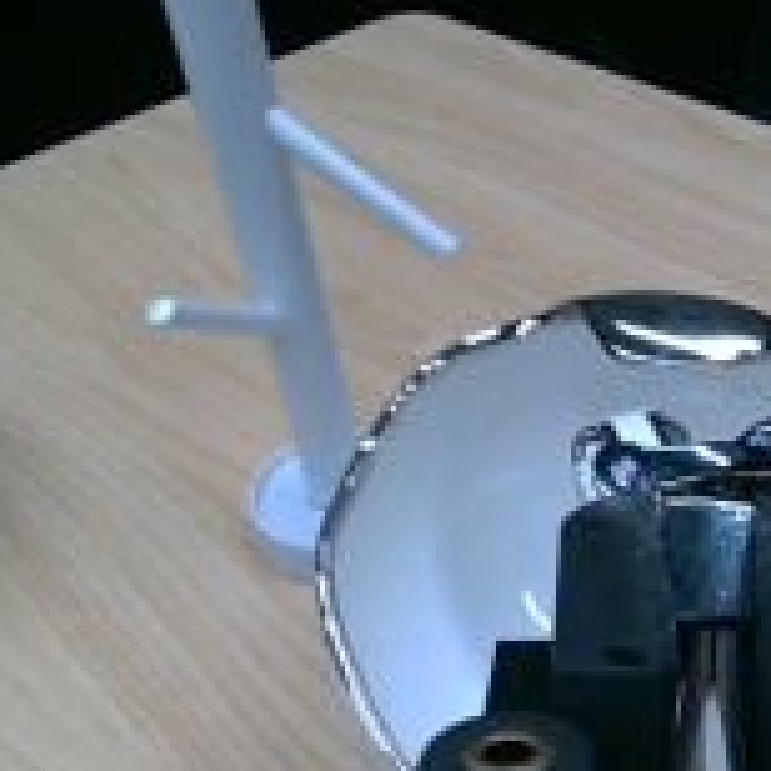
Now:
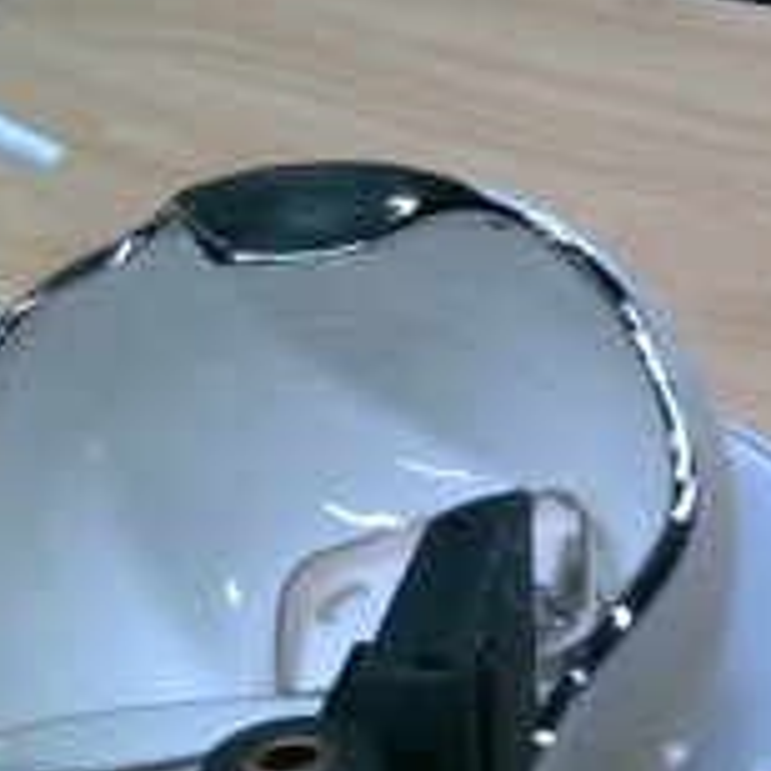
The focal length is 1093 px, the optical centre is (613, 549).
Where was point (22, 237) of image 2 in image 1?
hidden
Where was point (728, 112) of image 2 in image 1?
out of view
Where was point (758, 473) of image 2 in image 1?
out of view
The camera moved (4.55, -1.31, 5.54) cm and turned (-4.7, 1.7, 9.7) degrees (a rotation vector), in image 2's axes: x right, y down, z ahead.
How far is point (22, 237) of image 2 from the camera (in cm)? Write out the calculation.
Match in image 1: hidden, so can't triangulate
Estimated depth ≈ 40.0 cm
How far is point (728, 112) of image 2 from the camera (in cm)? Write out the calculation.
Match in image 1: out of view, so can't triangulate
Estimated depth ≈ 38.7 cm
